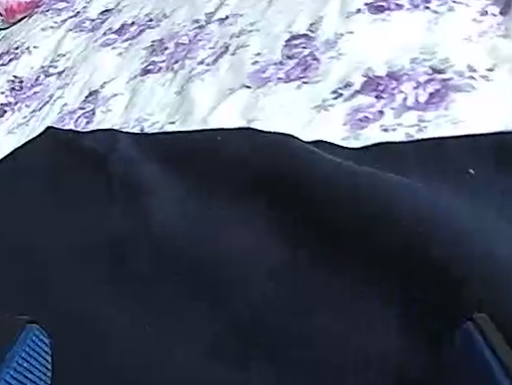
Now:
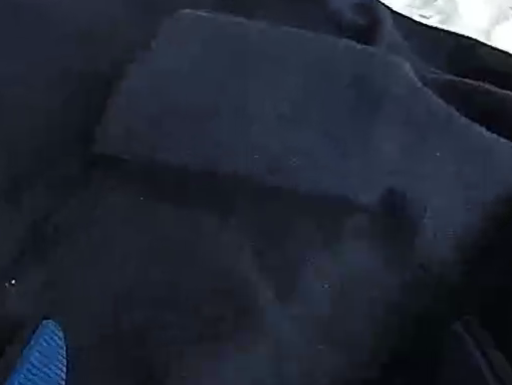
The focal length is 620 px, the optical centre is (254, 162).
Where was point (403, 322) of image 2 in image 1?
[97, 335]
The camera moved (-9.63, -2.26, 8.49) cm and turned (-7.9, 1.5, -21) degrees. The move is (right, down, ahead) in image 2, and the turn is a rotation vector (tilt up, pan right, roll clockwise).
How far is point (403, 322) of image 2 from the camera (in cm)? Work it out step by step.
Same point in image 1: (97, 335)
Lens distortion: too large to triangulate
Depth by eye ≈ 11.1 cm
